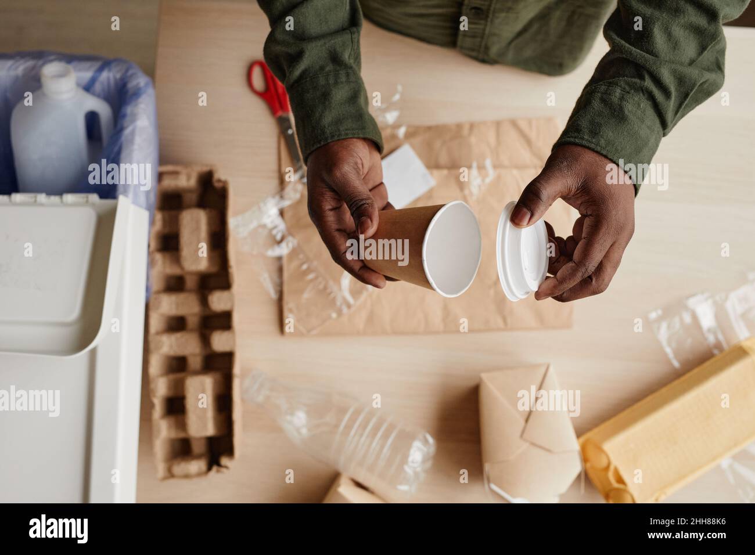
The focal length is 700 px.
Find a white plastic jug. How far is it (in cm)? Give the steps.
Position in the image: (56, 133)
Endpoints: (42, 192), (71, 68)
Span in pixels = sqrt((71 - 42)^2 + (192 - 68)^2) = 127 px
Real span: about 11.9 cm
Depth = focal length * real span / span in pixels = 700 * 11.9 / 127 = 65.6 cm
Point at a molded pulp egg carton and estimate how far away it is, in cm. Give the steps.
Position in the image: (193, 326)
Endpoints: (188, 168), (195, 474)
Span in pixels = sqrt((195 - 188)^2 + (474 - 168)^2) = 306 px
Real span: about 31.0 cm
Depth = focal length * real span / span in pixels = 700 * 31.0 / 306 = 70.9 cm
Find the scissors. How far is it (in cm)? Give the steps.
Position in the image: (279, 110)
Endpoints: (257, 60), (306, 179)
Span in pixels = sqrt((306 - 257)^2 + (179 - 60)^2) = 129 px
Real span: about 13.7 cm
Depth = focal length * real span / span in pixels = 700 * 13.7 / 129 = 74.3 cm
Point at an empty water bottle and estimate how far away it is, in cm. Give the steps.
Position in the image: (348, 435)
Endpoints: (247, 382), (423, 474)
Span in pixels = sqrt((423 - 247)^2 + (474 - 382)^2) = 199 px
Real span: about 20.8 cm
Depth = focal length * real span / span in pixels = 700 * 20.8 / 199 = 73.2 cm
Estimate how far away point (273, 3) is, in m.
0.572
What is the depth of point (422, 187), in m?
0.752
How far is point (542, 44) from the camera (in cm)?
73.3
